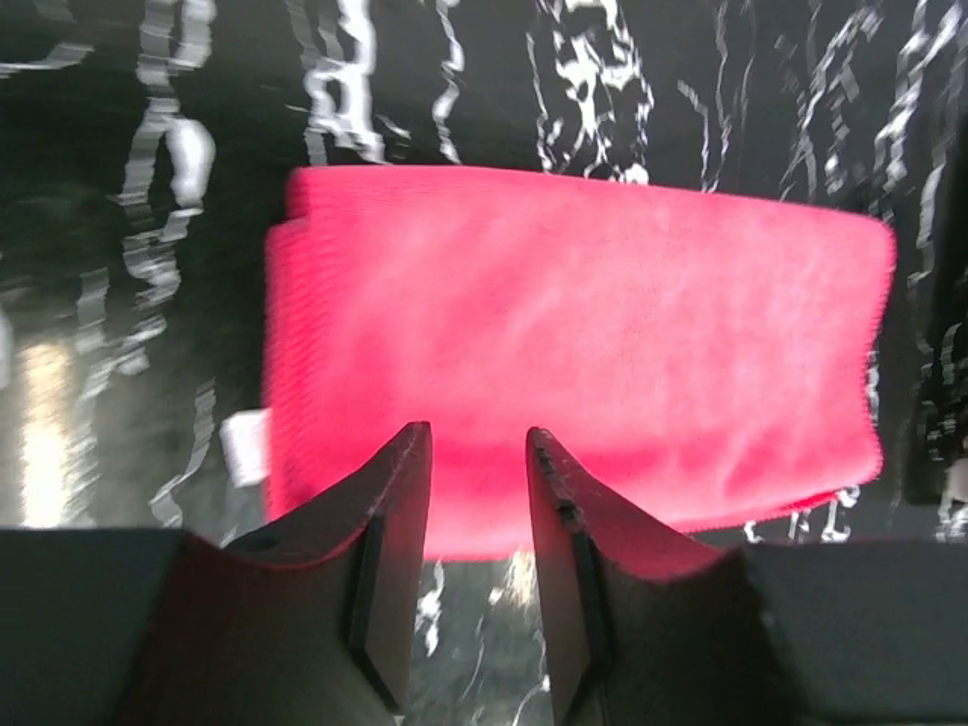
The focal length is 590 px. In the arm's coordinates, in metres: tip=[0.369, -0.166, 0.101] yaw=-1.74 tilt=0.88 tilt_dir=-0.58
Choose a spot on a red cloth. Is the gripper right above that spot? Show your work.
Red cloth: at (687, 333)
Where the gripper would land: (391, 404)
Error right in the picture ~ 0.138 m
Error up in the picture ~ 0.027 m
Picture right, in the arm's axes = (cos(yaw), sin(yaw)) = (cos(-1.74), sin(-1.74)) = (-0.168, -0.986)
Picture up, in the arm's axes = (-sin(yaw), cos(yaw)) = (0.986, -0.168)
Move = error right * picture right + error up * picture up = 0.138 * (-0.168, -0.986) + 0.027 * (0.986, -0.168) = (0.003, -0.141) m
Target = tip + move = (0.369, -0.166) + (0.003, -0.141) = (0.372, -0.307) m
Length of the move = sqrt(0.003**2 + (-0.141)**2) = 0.141 m
Lined up (within 0.02 m)? 0.141 >= 0.02, so no
